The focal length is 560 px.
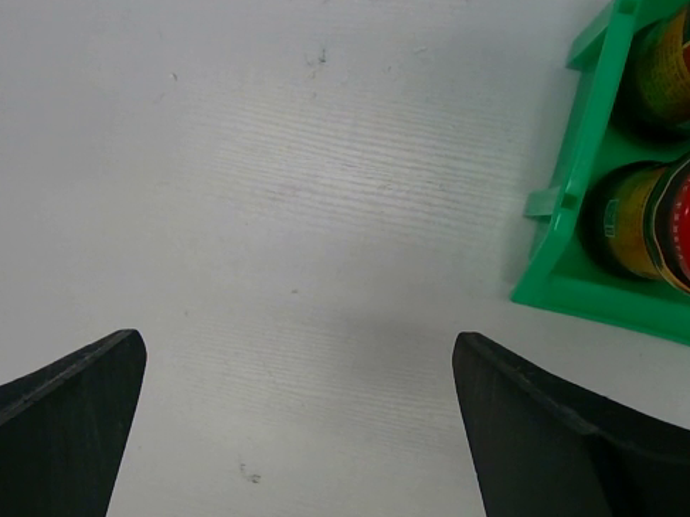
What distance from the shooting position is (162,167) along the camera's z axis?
0.360 metres

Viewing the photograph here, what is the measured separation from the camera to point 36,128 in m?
0.369

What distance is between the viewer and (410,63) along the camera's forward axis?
1.118ft

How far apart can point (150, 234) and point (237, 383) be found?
11.5 centimetres

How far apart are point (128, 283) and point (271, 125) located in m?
0.143

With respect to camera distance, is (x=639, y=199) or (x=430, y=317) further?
(x=430, y=317)

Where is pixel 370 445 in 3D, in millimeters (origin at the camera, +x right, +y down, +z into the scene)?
(16, 121, 356)

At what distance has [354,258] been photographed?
0.350 m

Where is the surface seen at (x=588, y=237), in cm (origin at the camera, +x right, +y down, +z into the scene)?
(13.4, -1.1, 31.0)

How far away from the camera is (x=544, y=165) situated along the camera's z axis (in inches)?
13.22

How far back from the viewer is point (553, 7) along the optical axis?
1.085ft

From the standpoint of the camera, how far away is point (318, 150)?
13.75 inches

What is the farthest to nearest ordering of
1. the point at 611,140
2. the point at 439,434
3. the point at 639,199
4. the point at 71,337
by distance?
the point at 71,337, the point at 439,434, the point at 611,140, the point at 639,199

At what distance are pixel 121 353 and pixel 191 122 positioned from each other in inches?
10.04

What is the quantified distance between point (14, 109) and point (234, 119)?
0.157m

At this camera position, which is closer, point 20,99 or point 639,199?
point 639,199

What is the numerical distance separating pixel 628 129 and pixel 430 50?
0.122 meters

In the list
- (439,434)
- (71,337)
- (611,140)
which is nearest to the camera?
(611,140)

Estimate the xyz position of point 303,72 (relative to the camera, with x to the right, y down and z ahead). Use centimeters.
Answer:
(-2.6, -11.5, 34.8)

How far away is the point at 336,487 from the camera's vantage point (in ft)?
1.180

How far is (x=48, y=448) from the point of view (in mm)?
94

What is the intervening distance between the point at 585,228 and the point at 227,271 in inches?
8.54
